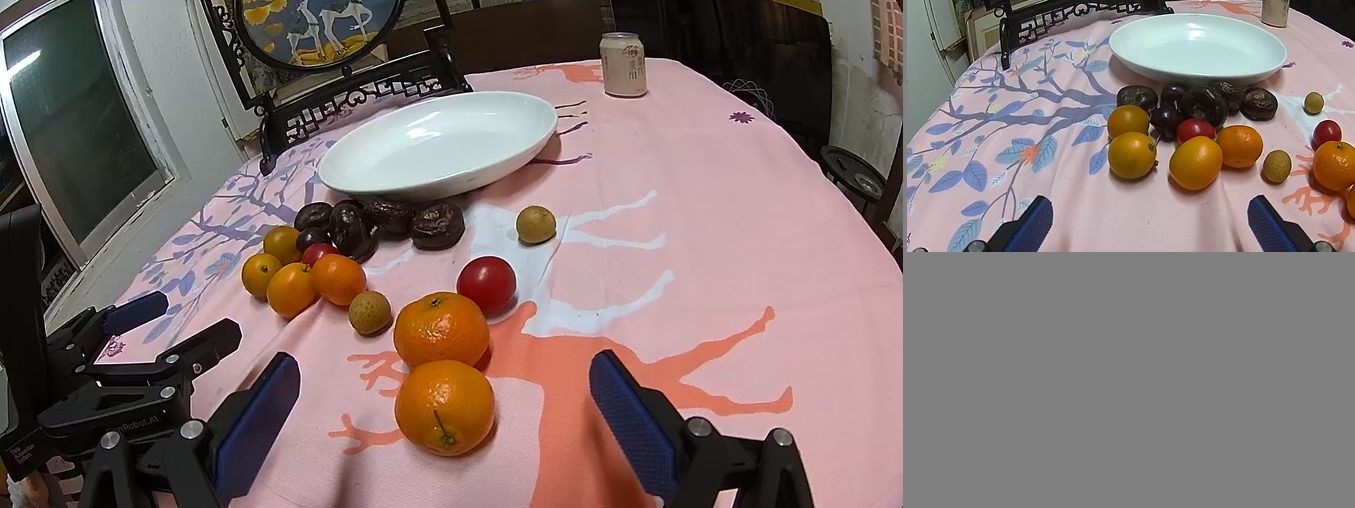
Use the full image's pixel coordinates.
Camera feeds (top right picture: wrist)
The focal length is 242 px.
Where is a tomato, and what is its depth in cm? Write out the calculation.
Position in the image: (1193, 130)
Edges: (1176, 132), (1213, 126)
Size in the image = √((1213 - 1176)² + (132 - 126)²) = 37 px
True size ≈ 3.1 cm
Distance = focal length × true size / size in the image = 242 × 3.1 / 37 = 20.3 cm
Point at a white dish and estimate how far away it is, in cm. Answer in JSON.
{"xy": [1198, 50], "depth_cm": 35.5}
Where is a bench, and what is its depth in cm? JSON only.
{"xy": [1109, 251], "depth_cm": 14.3}
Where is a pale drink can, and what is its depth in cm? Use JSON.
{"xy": [1275, 6], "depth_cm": 43.4}
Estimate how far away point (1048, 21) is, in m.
0.464
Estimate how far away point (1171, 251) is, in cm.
14.1
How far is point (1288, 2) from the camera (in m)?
0.427
